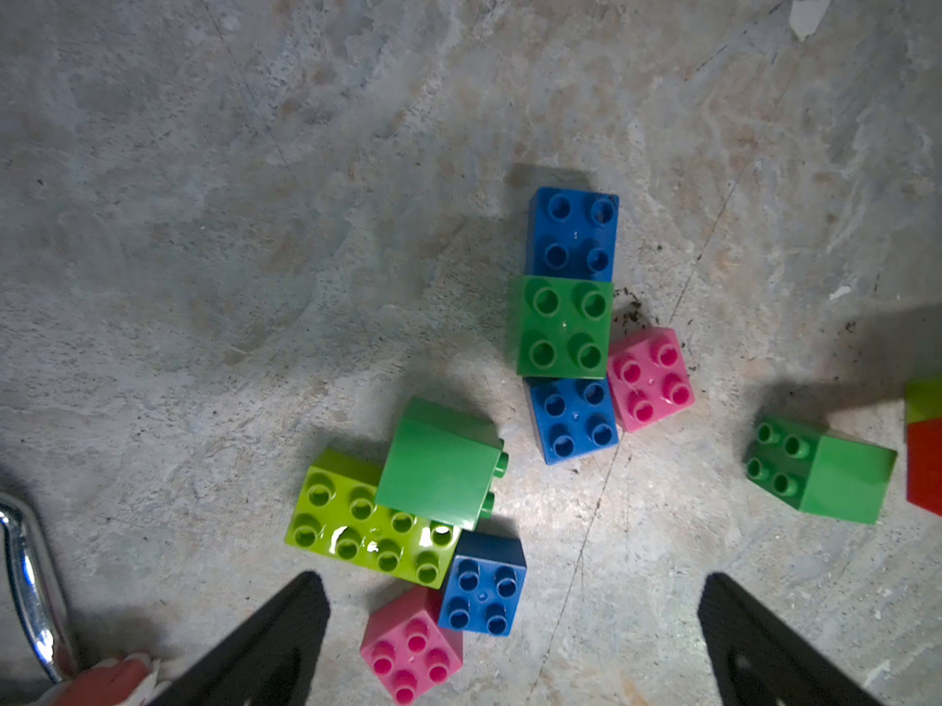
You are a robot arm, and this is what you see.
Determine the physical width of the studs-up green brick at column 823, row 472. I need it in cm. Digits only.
3.4
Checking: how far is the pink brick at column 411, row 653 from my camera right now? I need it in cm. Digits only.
16.1
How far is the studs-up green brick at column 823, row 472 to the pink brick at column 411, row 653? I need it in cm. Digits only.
18.4
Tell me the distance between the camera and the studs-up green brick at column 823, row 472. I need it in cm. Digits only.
16.6
